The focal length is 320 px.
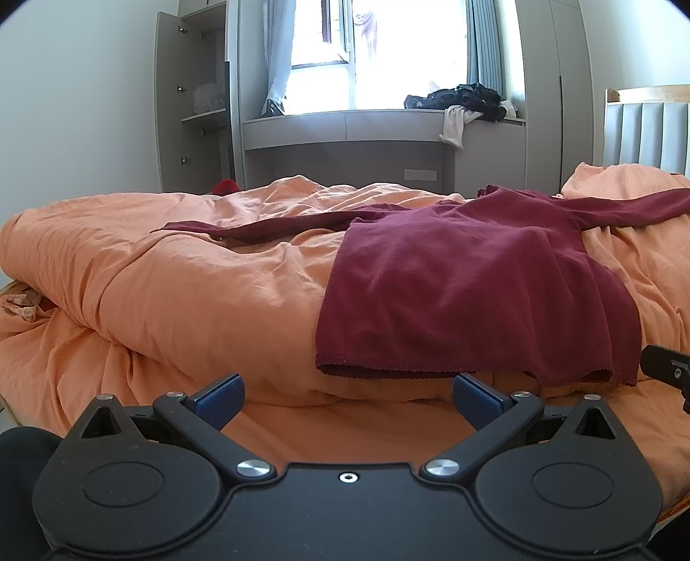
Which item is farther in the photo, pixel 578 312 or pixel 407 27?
pixel 407 27

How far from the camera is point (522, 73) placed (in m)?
1.448

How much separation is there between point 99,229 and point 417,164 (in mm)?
2265

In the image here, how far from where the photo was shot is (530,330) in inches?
9.71

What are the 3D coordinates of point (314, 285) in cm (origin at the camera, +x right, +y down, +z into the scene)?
(-3.5, -1.5, 31.1)

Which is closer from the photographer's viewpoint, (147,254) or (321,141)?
(147,254)

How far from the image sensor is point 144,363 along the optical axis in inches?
13.75

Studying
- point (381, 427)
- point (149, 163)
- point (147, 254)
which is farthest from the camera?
point (149, 163)

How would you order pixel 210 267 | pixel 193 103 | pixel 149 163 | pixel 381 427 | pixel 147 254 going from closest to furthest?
pixel 381 427
pixel 210 267
pixel 147 254
pixel 149 163
pixel 193 103

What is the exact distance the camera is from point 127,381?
325 millimetres

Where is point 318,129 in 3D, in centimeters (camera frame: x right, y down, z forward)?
(-20.3, -105.4, 180.2)

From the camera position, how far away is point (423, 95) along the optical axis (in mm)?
2162

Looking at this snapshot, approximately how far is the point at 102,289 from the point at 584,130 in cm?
246.8

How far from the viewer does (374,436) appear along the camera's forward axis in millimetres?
267

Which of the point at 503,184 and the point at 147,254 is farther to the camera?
the point at 503,184

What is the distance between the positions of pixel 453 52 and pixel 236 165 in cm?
191.1

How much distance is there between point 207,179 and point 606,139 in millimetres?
2705

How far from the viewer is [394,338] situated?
24.7 centimetres

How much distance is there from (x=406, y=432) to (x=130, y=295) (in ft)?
1.136

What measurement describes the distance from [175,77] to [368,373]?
2475 mm

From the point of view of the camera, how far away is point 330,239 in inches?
16.06

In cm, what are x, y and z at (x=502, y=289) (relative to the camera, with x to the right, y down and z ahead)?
(13.3, -1.0, 26.4)

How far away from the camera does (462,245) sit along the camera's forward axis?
32.2 centimetres
